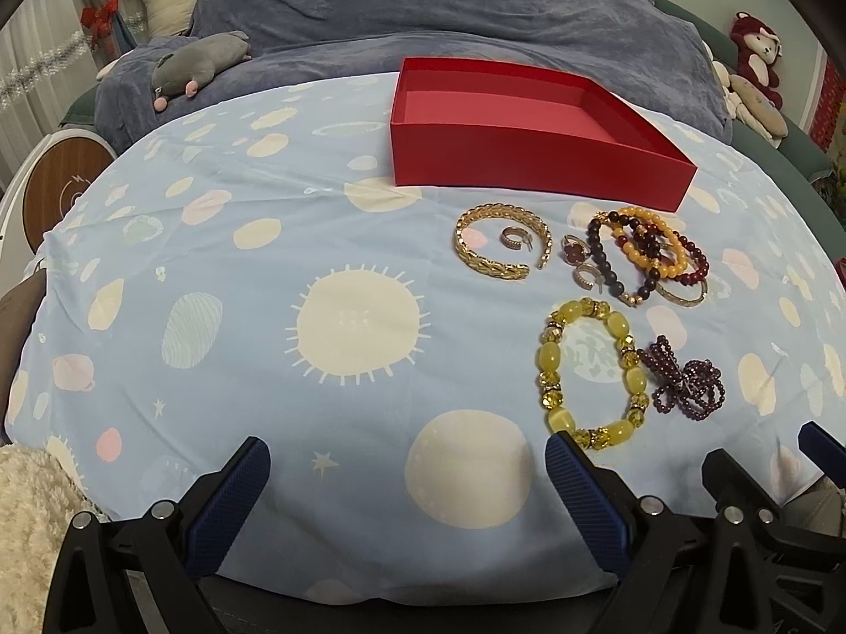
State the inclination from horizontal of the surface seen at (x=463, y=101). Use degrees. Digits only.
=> 2
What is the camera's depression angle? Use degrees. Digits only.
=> 55
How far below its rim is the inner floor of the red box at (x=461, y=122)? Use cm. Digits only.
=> 4.8
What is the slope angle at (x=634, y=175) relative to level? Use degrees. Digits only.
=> 89
